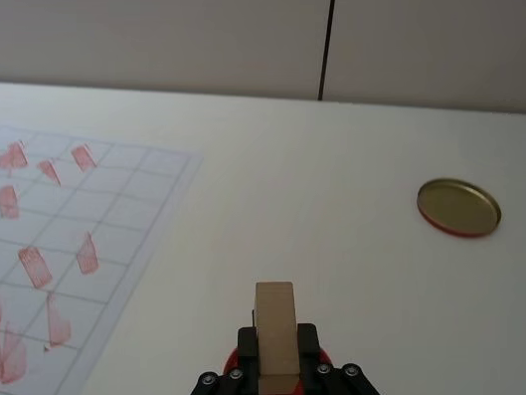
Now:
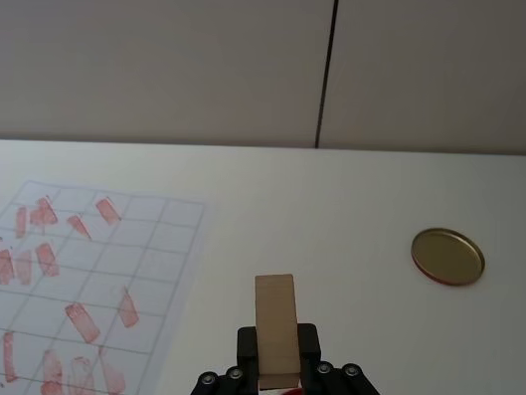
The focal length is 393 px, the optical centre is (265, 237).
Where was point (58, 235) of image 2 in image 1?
[24, 178]
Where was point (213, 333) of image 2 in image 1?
[181, 285]
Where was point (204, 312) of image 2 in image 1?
[174, 263]
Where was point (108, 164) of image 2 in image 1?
[91, 114]
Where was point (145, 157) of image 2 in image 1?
[132, 108]
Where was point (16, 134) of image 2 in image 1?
[1, 85]
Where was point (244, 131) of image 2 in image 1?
[241, 86]
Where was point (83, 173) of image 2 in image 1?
[62, 121]
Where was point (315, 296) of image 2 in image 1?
[305, 251]
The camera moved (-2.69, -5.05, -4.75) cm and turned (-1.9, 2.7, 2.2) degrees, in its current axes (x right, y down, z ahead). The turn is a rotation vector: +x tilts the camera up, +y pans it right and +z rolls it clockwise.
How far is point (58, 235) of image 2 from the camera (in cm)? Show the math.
Match in image 1: (24, 178)
Lens distortion: small
Without the rotation = (24, 178) rotated by (1.9, -2.7, -2.2) degrees = (-6, 173)
Disparity in x = -6 - 58 = -64 px
Pixels from centre = -6 - 265 = -271 px
Depth = (focal length * move right - pixels from centre * move ahead) / disparity = (393 * (-2.69) - (-271) * (-4.75)) / (-64) = (-1057.17 - 1287.25) / (-64) = -2344.42 / (-64) = 36.6 cm
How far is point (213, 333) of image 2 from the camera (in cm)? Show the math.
Match in image 1: (181, 285)
Lens distortion: small
Without the rotation = (181, 285) rotated by (1.9, -2.7, -2.2) degrees = (163, 276)
Disparity in y = 276 - 333 = -57 px
Pixels from centre = 276 - 237 = 39 px
Depth = (focal length * move down - pixels from centre * move ahead) / disparity = (393 * (-5.05) - 39 * (-4.75)) / (-57) = (-1984.65 - (-185.25)) / (-57) = -1799.4 / (-57) = 31.6 cm
